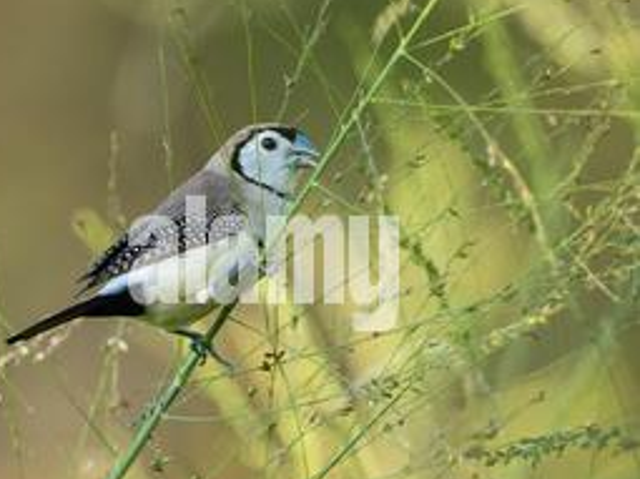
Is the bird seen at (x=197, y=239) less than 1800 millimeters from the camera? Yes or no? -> yes
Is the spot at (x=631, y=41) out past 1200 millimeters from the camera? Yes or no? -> no
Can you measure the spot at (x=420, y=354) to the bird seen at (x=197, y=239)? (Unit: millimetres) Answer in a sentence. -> The distance from the spot at (x=420, y=354) to the bird seen at (x=197, y=239) is 222 millimeters.
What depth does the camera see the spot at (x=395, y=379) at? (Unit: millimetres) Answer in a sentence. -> In camera coordinates, the spot at (x=395, y=379) has a depth of 652 millimeters.
